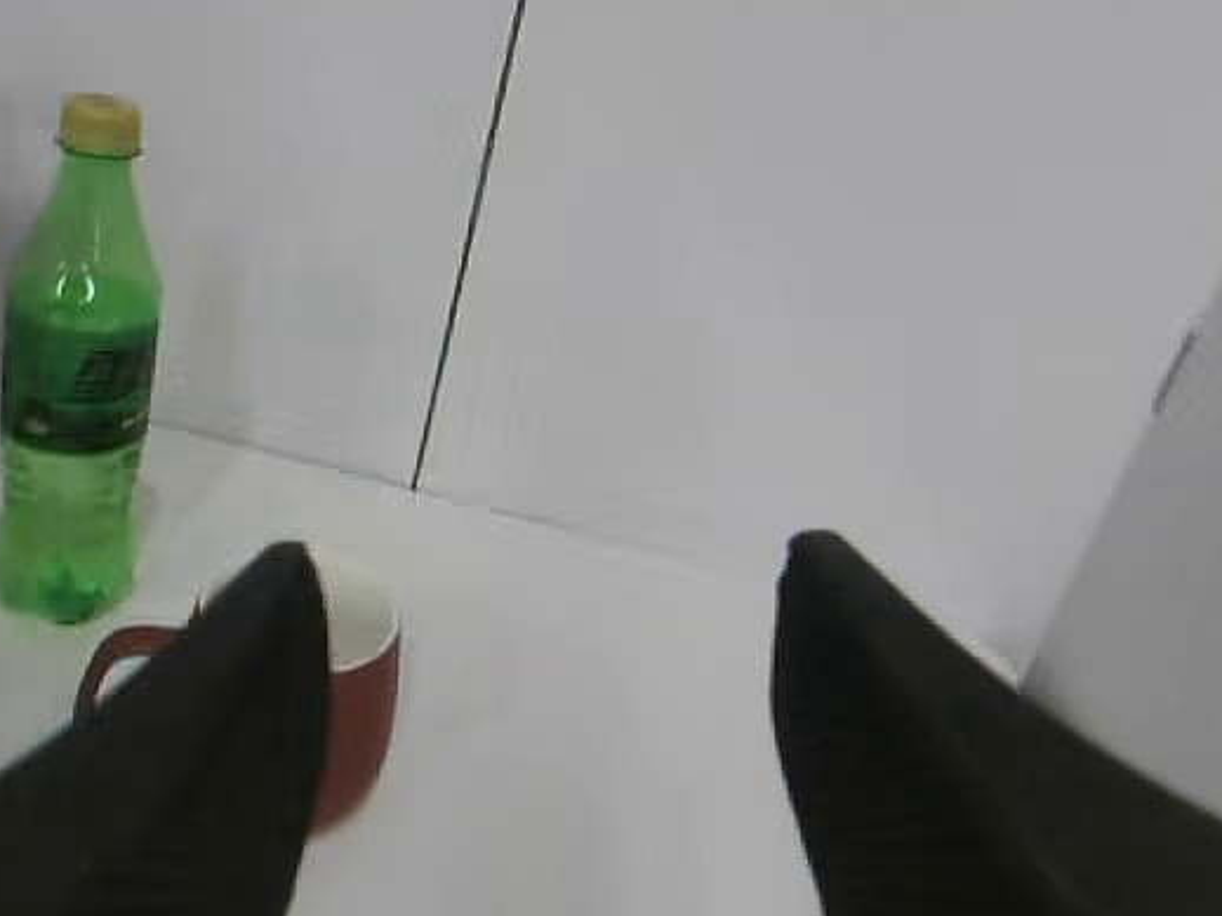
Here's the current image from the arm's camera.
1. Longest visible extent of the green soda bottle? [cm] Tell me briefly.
From one end to the other, the green soda bottle is roughly 22.6 cm.
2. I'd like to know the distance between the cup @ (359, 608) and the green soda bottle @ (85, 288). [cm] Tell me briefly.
The distance separating the cup @ (359, 608) and the green soda bottle @ (85, 288) is roughly 16.8 cm.
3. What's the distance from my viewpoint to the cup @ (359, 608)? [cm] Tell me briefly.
The camera sees the cup @ (359, 608) at a depth of 44.8 cm.
